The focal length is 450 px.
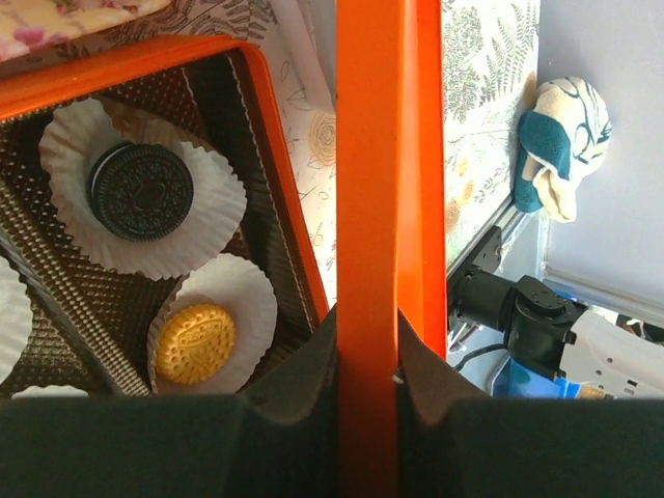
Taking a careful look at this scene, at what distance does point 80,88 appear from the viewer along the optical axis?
150 mm

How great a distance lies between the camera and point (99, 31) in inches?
7.63

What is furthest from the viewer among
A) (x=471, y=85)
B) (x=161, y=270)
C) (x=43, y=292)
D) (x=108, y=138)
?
(x=471, y=85)

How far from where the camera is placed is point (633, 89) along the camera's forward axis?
55.2 centimetres

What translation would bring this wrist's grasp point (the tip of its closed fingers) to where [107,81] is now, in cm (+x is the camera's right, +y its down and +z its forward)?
(-8.6, -7.5, 0.5)

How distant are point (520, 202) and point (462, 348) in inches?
8.63

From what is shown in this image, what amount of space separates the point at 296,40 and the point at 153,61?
0.13 meters

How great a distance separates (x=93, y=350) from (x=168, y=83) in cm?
12.4

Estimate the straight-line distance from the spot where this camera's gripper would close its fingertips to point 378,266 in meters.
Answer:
0.06

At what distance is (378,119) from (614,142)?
2.199 feet

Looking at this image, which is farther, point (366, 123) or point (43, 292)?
point (43, 292)

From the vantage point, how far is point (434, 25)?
26.9 cm

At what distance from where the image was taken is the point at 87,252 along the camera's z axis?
195 millimetres

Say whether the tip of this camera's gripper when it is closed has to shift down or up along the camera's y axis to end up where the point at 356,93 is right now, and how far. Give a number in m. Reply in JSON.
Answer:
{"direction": "up", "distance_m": 0.052}

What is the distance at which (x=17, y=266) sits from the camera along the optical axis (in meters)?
0.18

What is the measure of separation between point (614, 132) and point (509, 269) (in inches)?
9.80

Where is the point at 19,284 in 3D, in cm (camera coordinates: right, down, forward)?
(-12.3, 1.4, 18.9)

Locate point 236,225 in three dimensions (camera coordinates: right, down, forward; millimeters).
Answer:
(-52, -13, 252)

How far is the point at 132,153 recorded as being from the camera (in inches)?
8.06

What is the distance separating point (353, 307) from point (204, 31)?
193mm

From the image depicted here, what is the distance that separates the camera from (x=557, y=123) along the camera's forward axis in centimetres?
51.1

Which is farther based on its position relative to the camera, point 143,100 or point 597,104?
point 597,104

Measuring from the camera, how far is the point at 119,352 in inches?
7.65

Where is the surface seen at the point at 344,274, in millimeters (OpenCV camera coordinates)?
(3, 6, 98)

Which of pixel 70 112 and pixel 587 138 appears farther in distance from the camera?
pixel 587 138

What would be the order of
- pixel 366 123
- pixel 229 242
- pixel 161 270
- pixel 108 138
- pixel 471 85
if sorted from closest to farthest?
pixel 366 123, pixel 108 138, pixel 161 270, pixel 229 242, pixel 471 85

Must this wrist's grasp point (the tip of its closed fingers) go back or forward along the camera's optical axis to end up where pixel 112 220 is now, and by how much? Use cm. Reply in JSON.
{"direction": "forward", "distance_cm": 5.8}
